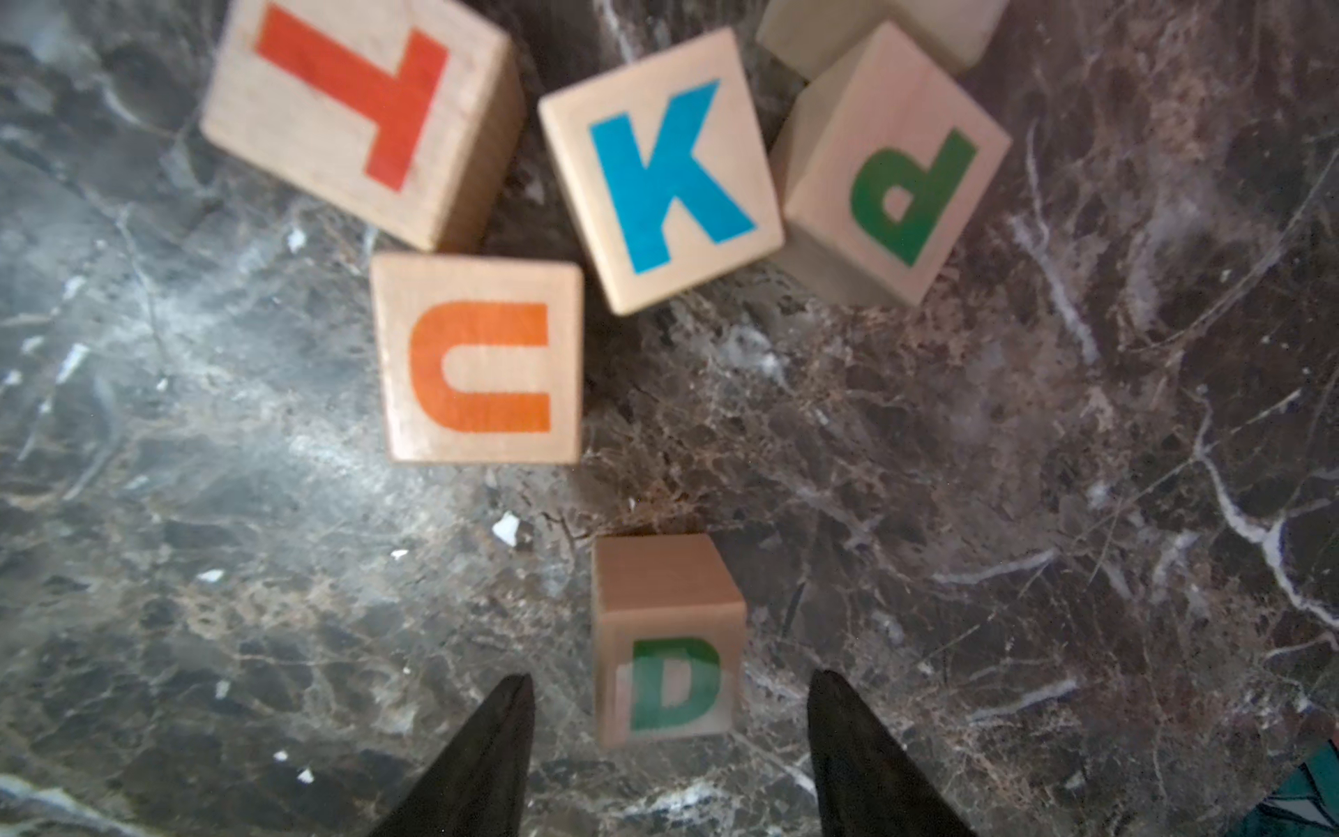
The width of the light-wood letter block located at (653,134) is 0.03 metres.
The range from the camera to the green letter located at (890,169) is 0.07 metres.
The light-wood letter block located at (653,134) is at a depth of 0.07 metres.
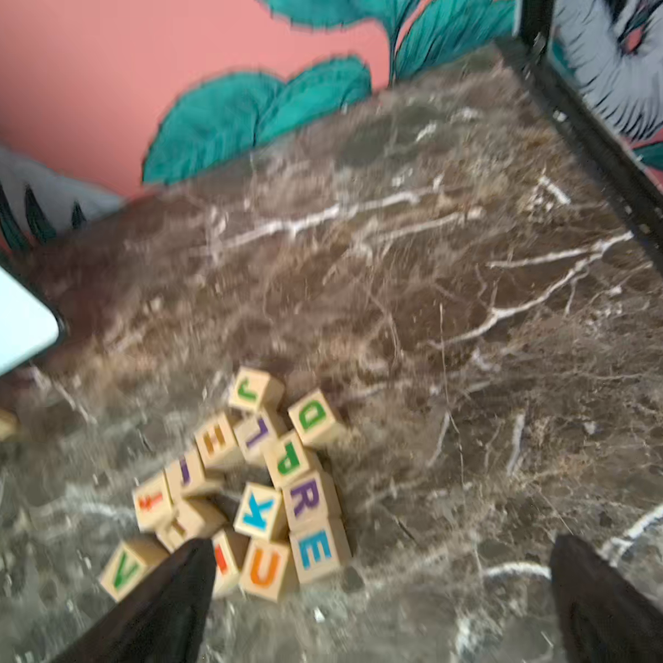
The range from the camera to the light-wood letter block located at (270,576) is 0.25 metres.
